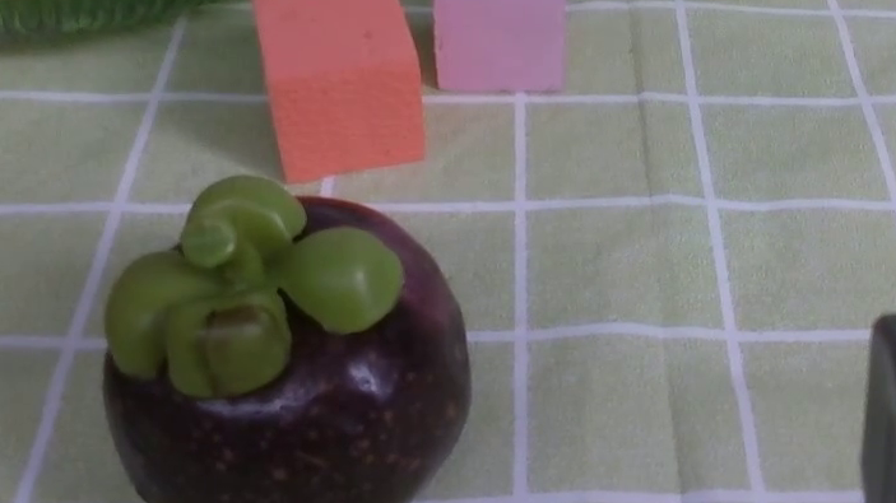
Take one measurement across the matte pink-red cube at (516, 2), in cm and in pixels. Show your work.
Physical size ≈ 3.3 cm
Edge pixels: (433, 2), (565, 2)
Size in the image = 565 - 433 = 132 px
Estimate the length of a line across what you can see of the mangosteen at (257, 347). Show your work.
Physical size ≈ 6.2 cm
Edge pixels: (161, 251), (410, 501)
Size in the image = √((410 - 161)² + (501 - 251)²) = 353 px
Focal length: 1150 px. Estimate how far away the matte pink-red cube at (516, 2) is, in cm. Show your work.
Depth = focal length · physical size / size in the image = 1150 · 3.3 / 132 = 28.8 cm
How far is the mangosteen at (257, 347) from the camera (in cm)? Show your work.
Depth = focal length · physical size / size in the image = 1150 · 6.2 / 353 = 20.2 cm
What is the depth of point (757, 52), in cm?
33.0
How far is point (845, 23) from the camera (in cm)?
34.2
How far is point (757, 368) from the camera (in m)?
0.254
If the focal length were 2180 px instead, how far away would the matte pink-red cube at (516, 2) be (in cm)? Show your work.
Depth = focal length · physical size / size in the image = 2180 · 3.3 / 132 = 54.5 cm
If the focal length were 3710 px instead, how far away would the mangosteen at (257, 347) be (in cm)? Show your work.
Depth = focal length · physical size / size in the image = 3710 · 6.2 / 353 = 65.2 cm
